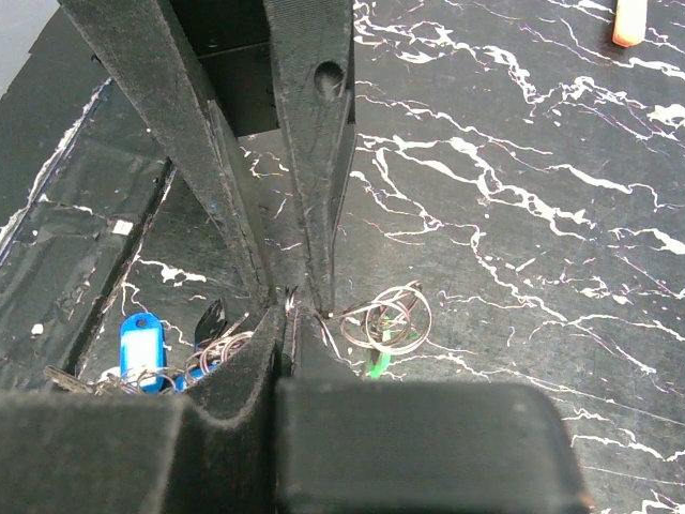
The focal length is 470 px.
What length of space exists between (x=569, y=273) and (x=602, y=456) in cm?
11.3

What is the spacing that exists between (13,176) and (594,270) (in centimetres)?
38.1

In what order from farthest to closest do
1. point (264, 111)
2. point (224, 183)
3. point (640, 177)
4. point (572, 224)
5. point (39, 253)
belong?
point (640, 177)
point (572, 224)
point (39, 253)
point (264, 111)
point (224, 183)

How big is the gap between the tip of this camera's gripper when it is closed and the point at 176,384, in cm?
12.6

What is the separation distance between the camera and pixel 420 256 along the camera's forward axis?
0.30m

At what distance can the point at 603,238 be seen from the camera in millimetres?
333

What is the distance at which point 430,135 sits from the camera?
345 millimetres

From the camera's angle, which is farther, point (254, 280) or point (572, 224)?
point (572, 224)

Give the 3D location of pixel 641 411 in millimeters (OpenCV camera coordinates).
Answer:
(178, 93, 286)

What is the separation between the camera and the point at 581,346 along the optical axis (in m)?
0.30

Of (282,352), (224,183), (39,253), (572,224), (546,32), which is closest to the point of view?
(282,352)

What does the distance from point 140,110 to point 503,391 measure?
0.387 feet

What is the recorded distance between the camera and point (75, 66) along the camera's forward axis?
315 mm

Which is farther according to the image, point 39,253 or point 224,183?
point 39,253

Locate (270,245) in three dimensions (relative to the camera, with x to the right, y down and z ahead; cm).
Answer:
(-4.5, -0.7, 28.7)

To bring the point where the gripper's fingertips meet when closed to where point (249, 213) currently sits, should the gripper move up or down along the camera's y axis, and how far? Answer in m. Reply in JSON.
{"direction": "up", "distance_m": 0.033}

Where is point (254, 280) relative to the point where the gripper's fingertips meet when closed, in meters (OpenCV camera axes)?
(-0.011, -0.012, 0.001)

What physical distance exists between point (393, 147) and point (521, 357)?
16.3 cm

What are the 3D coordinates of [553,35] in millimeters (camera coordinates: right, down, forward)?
(183, -192, 414)

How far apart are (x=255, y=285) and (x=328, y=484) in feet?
0.41

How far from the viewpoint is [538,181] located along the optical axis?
344 mm

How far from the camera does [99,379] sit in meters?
0.24

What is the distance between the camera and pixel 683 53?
1.417ft

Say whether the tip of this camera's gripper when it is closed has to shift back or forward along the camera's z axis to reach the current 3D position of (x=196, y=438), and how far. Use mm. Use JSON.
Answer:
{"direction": "back", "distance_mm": 108}

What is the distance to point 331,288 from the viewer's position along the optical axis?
0.15 m

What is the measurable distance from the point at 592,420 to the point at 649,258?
0.418ft

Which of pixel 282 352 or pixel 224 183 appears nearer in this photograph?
pixel 282 352
